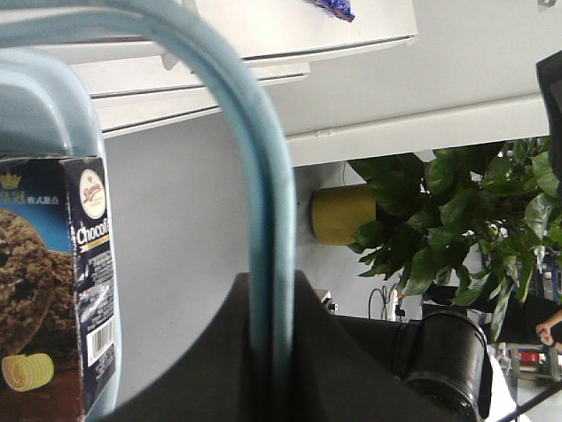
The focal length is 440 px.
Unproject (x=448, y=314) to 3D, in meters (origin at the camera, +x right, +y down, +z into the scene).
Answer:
(0.166, 0.102, 0.446)

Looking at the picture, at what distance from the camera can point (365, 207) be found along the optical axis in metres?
1.451

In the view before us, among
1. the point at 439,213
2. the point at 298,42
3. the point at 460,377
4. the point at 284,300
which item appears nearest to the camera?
the point at 284,300

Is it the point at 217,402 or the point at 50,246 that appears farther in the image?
the point at 50,246

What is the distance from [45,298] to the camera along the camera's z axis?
219 mm

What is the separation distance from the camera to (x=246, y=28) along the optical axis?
46.2 cm

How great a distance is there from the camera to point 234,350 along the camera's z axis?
0.083 meters

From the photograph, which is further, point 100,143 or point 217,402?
point 100,143

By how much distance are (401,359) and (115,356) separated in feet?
0.853

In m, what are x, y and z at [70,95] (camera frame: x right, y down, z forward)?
(-0.119, -0.066, 0.244)

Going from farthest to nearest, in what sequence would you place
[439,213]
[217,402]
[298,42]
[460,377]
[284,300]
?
1. [439,213]
2. [298,42]
3. [460,377]
4. [284,300]
5. [217,402]

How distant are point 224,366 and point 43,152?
0.215 meters

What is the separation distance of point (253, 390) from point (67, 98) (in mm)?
216

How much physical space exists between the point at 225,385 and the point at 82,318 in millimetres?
181

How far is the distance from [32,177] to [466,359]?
1.219ft

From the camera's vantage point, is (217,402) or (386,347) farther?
(386,347)

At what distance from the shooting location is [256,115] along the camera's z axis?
3.32 inches

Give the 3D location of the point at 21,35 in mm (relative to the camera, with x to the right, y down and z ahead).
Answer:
(-125, -85, 206)

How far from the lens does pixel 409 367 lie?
385 mm

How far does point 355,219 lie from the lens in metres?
1.474

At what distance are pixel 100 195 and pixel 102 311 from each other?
64 millimetres

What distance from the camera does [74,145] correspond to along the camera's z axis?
24.9cm

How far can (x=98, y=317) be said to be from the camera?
237 millimetres
